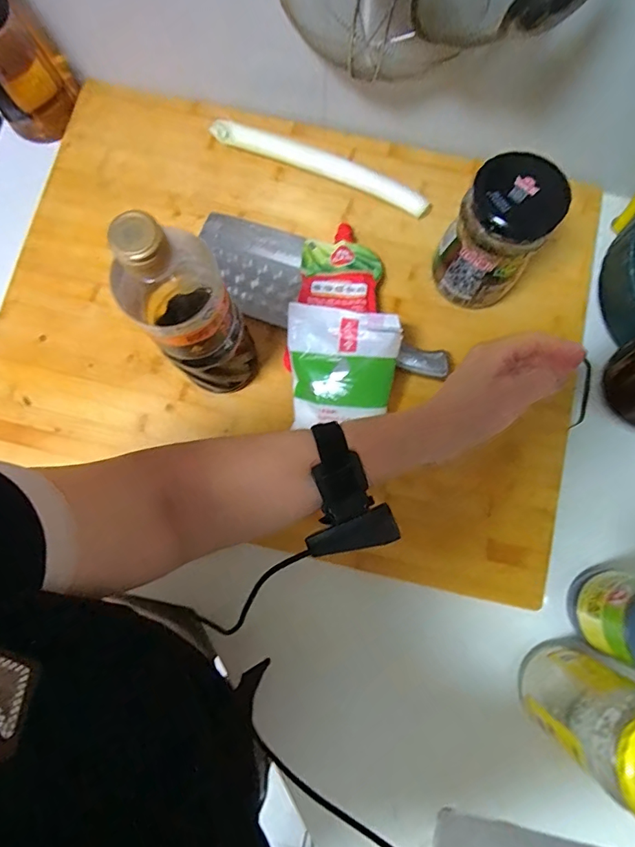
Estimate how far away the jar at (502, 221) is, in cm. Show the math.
Edge pixels: (547, 159), (445, 299)
Actual span ≈ 17.5 cm
Span in pixels = sqrt((547 - 445)^2 + (299 - 159)^2) = 173 px
Focal length ≈ 480 px
Distance from the camera = focal length * actual span / span in pixels = 480 * 17.5 / 173 = 48.6 cm
